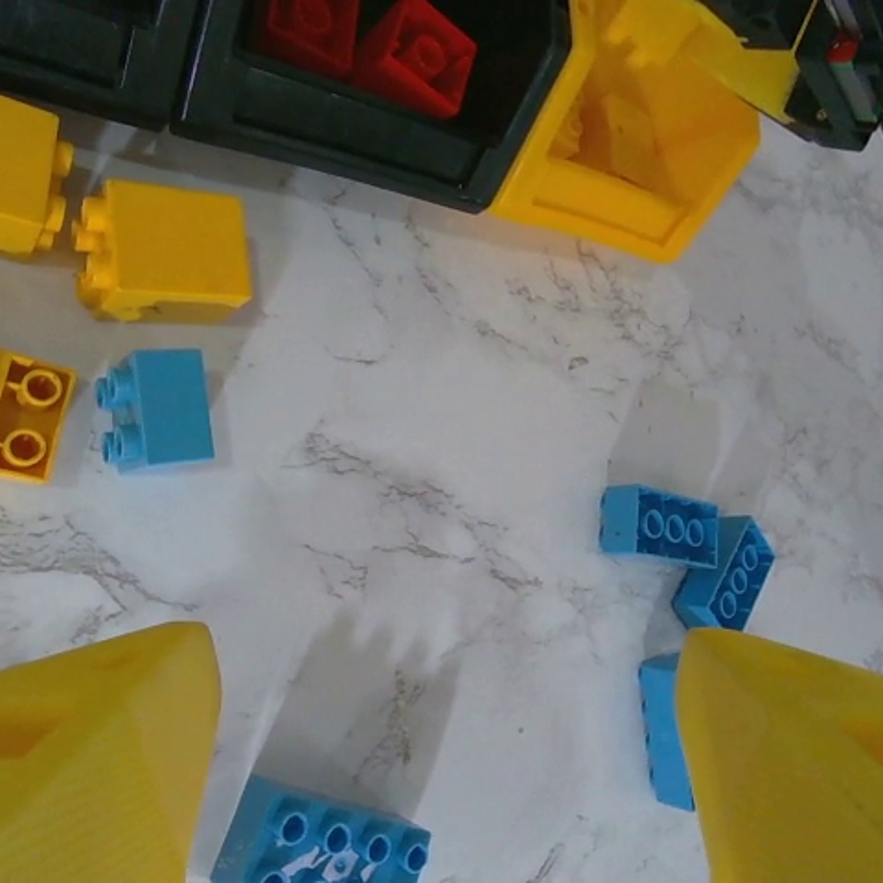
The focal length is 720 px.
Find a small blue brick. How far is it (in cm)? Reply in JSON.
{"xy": [289, 836], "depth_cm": 21.3}
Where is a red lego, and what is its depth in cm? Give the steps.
Position in the image: (416, 56)
Edge pixels: (369, 35), (468, 73)
Size in pixels = √((468 − 369)² + (73 − 35)²) = 106 px
True size ≈ 3.7 cm
Distance from the camera = focal length × true size / size in pixels = 720 × 3.7 / 106 = 25.1 cm
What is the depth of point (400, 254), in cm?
28.9
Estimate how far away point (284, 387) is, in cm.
25.2
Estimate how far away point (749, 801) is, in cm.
7.4
